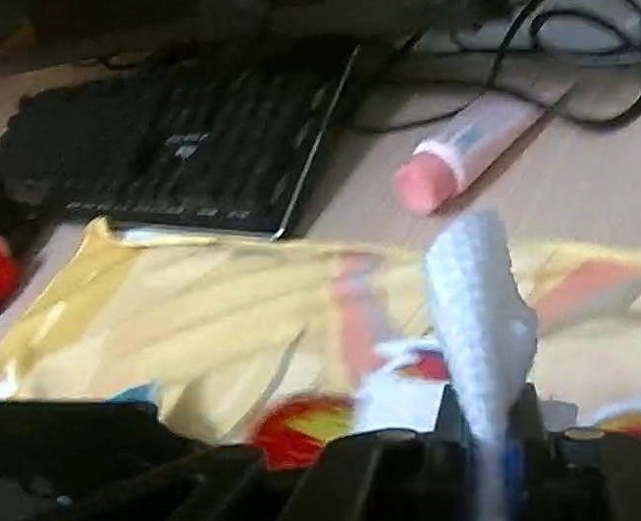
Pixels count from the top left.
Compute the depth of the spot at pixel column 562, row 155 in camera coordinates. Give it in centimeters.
35.7 centimeters

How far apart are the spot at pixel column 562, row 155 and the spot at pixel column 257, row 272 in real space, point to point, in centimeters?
17.1 centimeters

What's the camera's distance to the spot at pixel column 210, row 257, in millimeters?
423 millimeters

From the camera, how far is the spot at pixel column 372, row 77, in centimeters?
47.2 centimeters

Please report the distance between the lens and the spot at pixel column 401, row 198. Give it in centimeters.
39.3 centimeters

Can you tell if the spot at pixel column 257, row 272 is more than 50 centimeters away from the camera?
no

